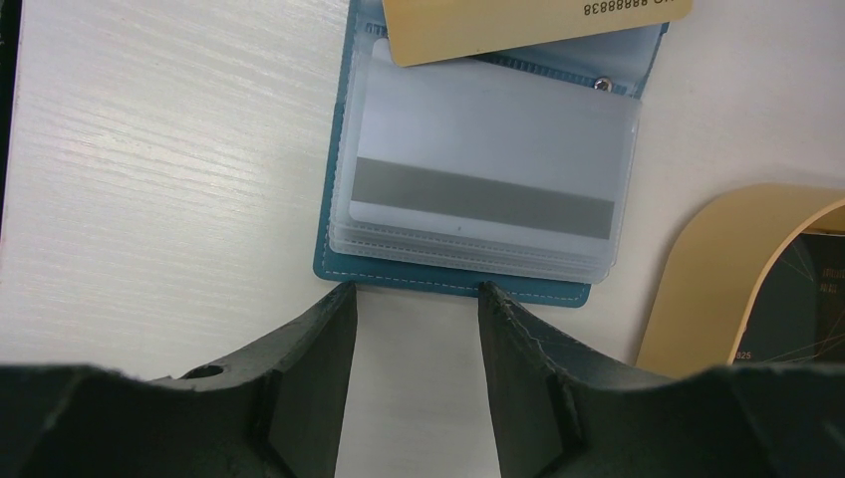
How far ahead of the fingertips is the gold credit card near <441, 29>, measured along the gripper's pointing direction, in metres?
0.040 m.
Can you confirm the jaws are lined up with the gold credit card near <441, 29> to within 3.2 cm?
no
